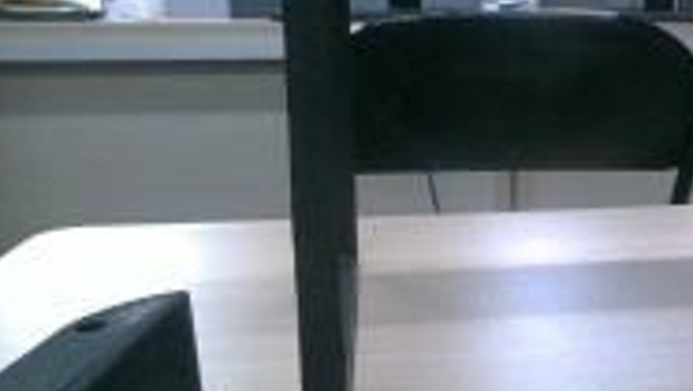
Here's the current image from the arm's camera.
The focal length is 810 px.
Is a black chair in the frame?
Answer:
yes
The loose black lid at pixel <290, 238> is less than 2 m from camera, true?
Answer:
not in this picture
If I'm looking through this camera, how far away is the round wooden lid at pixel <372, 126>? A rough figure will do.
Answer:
not found
